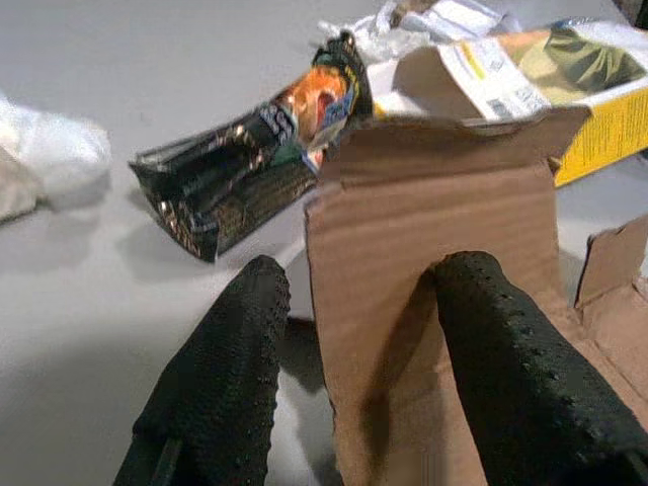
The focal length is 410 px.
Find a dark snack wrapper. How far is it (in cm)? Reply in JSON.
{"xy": [217, 182], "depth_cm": 14.7}
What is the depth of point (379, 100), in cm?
23.7
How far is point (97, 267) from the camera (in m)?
0.139
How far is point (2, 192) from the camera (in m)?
0.131
